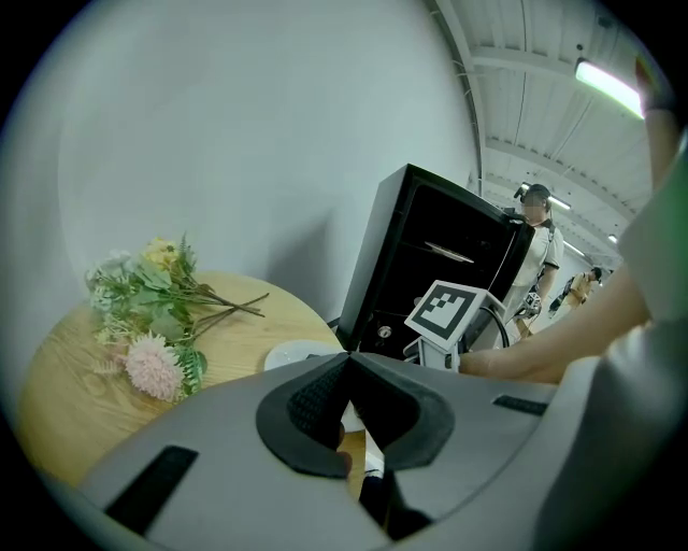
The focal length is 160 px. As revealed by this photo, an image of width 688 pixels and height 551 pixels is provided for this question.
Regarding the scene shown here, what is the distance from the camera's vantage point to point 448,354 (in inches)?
4.18

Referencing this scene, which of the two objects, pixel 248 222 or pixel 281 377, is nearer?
pixel 281 377

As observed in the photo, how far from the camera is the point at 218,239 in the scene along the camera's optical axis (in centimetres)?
44.4

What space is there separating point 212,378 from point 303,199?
620mm

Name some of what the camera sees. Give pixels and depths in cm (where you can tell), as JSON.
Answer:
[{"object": "person", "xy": [533, 231]}, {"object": "fridge", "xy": [430, 268]}, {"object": "plate", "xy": [296, 353], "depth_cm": 22.2}]

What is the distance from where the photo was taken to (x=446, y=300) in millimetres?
140

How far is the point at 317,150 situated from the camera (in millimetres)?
529

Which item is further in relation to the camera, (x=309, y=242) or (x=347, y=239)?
(x=347, y=239)

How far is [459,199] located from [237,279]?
580 millimetres

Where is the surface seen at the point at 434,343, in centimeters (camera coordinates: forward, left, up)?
(12.0, -7.4, -5.9)

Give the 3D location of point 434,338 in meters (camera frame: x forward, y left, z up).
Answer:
(0.123, -0.075, -0.055)

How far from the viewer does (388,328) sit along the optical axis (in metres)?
0.623

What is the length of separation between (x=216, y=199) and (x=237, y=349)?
445mm

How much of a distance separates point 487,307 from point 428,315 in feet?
0.183

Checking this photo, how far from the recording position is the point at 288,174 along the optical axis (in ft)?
1.672

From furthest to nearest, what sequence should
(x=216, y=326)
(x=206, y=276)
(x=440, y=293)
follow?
(x=206, y=276) > (x=216, y=326) > (x=440, y=293)

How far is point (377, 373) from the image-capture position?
7.6 centimetres

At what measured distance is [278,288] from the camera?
390 mm
